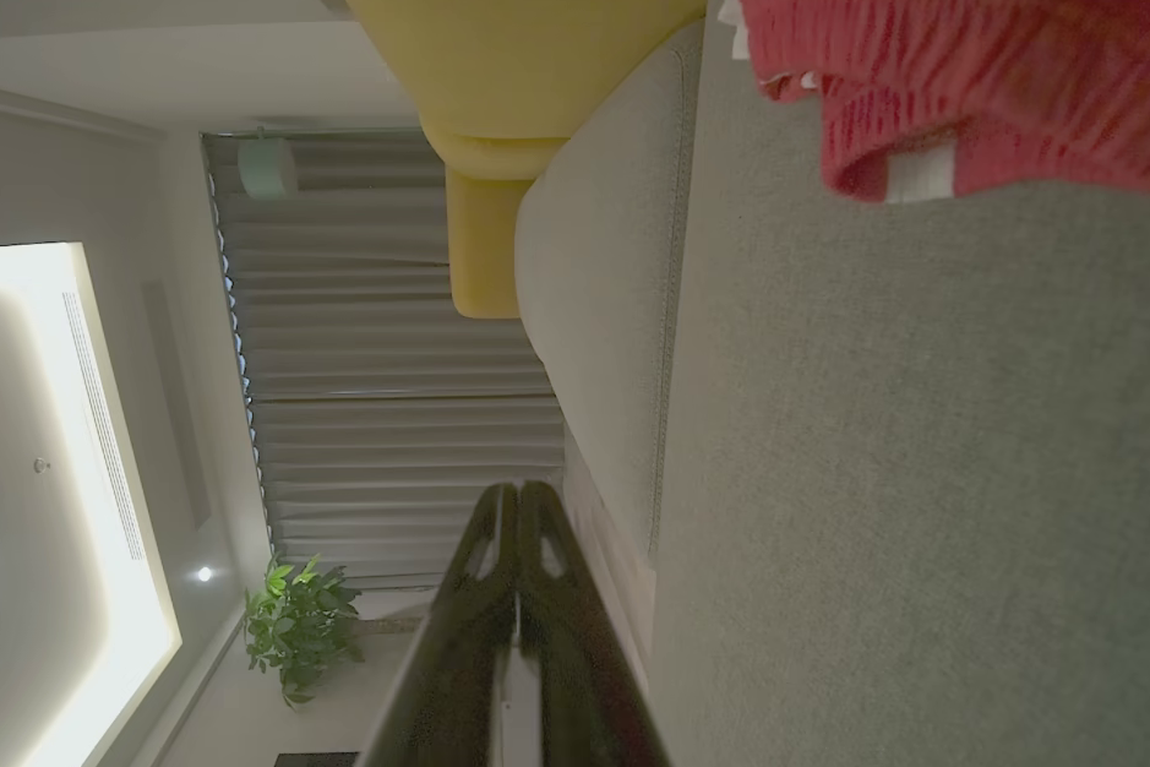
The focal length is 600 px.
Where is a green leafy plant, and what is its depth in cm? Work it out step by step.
Position in the image: (298, 625)
Edge pixels: (244, 632), (353, 628)
Size in the image = sqrt((353 - 244)^2 + (632 - 628)^2) = 109 px
True size: about 63.9 cm
Distance from the camera = focal length * true size / size in the image = 600 * 63.9 / 109 = 351.7 cm
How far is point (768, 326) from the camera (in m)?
0.248
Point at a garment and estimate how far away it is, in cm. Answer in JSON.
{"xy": [988, 72], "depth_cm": 8.8}
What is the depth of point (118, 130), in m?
2.886
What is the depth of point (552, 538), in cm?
8.7
